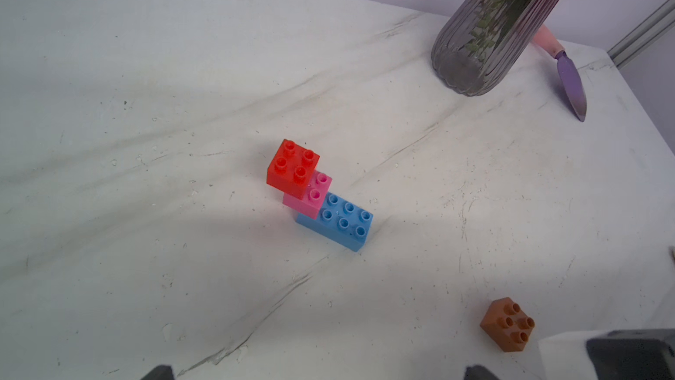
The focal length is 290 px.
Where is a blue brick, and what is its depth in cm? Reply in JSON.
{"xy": [342, 223], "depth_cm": 25.8}
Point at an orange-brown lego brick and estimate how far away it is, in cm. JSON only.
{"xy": [508, 324], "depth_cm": 25.9}
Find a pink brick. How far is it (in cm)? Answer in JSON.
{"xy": [308, 205], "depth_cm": 23.7}
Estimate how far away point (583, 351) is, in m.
0.123
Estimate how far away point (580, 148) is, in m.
0.428
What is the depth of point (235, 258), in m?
0.242
